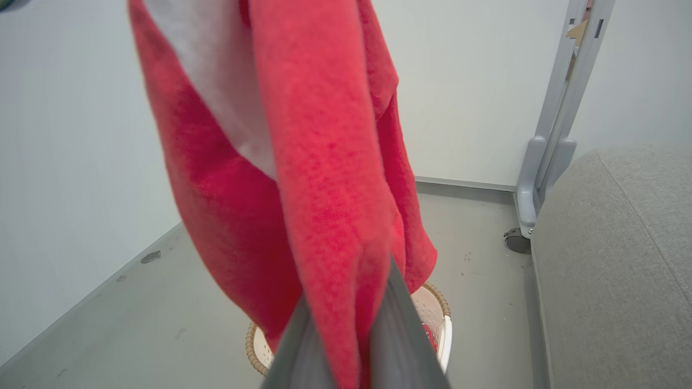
Q: Work out how far the basket at [438, 302] is from the camera's viewpoint.
A: 42.7 cm
Q: I'd like the distance from the camera to the seat at [611, 270].
A: 28.3 cm
Q: Along the viewing direction, how far away is the spot at pixel [48, 235]?
A: 53.9 cm
Q: Which is farther from the spot the photo was taken from, the spot at pixel [638, 153] or the spot at pixel [443, 243]?
A: The spot at pixel [443, 243]
Q: Depth estimate for the spot at pixel [96, 241], please.
A: 62.0 cm
Q: Can you tell me whether the spot at pixel [440, 50] or the spot at pixel [233, 347] is closer to the camera?
A: The spot at pixel [233, 347]
Q: How far into the scene is the spot at pixel [453, 340], counting from the camera?
A: 51.3 cm
